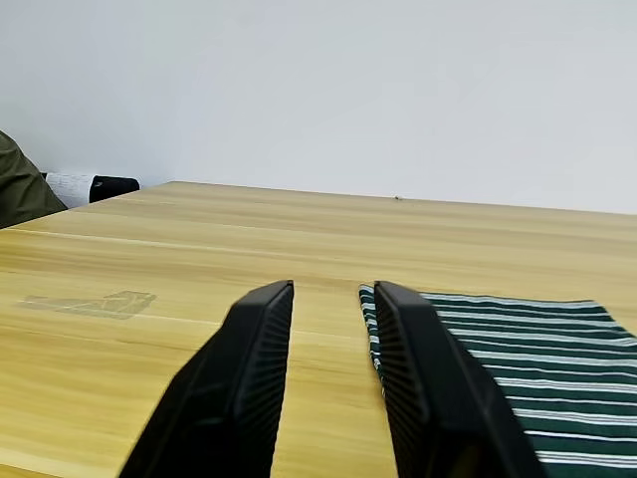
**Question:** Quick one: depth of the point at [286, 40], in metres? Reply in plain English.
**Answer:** The distance from the camera to the point at [286, 40] is 0.665 metres.

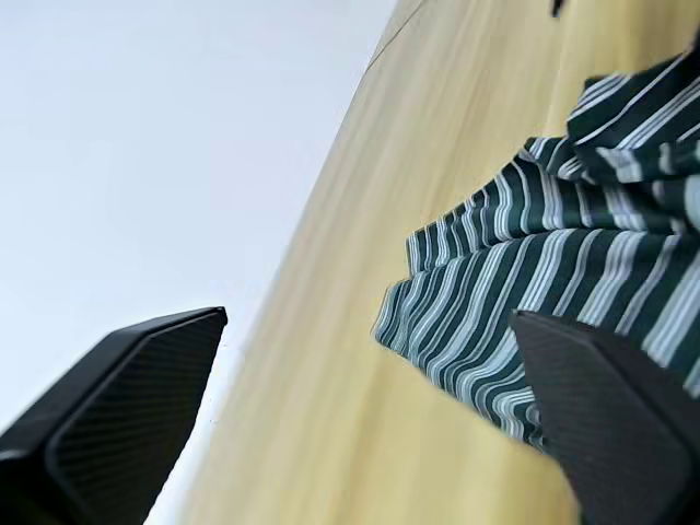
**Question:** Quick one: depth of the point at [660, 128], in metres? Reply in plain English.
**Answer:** The distance from the camera to the point at [660, 128] is 0.180 metres.

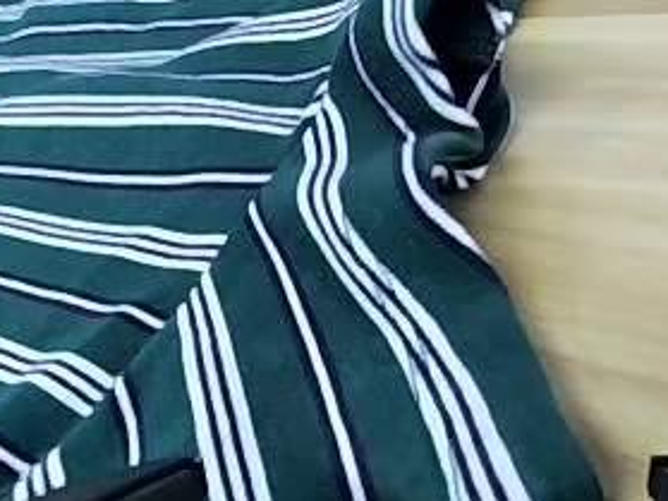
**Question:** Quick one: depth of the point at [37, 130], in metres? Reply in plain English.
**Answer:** The distance from the camera to the point at [37, 130] is 0.263 metres.

